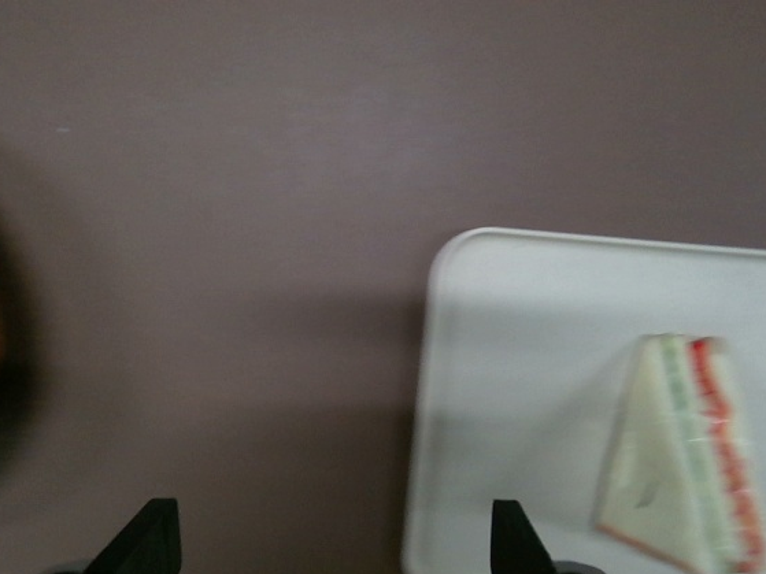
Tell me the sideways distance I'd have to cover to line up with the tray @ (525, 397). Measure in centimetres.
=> Right by 11.2 cm.
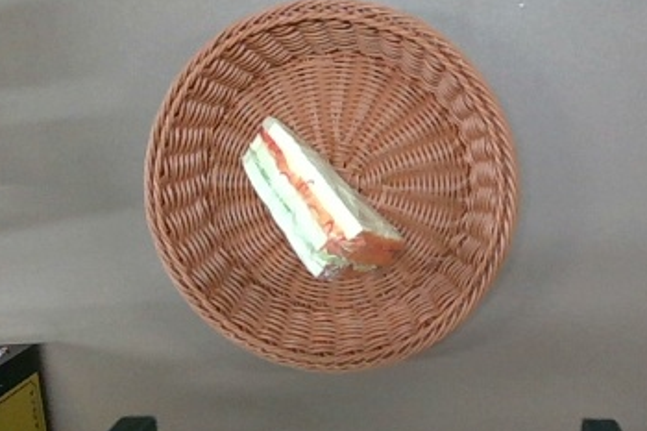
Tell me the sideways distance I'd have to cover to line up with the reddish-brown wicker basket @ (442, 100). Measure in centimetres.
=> Right by 2.6 cm.
